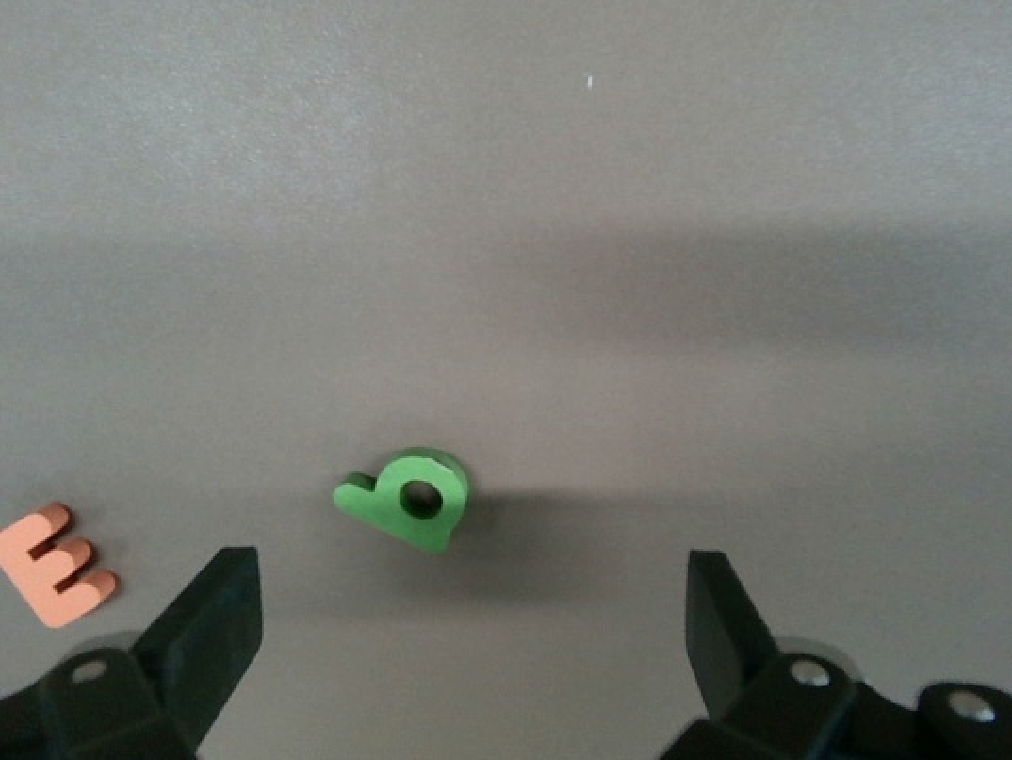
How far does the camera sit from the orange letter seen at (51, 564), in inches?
7.9 inches
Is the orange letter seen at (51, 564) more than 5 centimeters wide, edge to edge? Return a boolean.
false
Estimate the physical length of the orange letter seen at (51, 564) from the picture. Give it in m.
0.032 meters
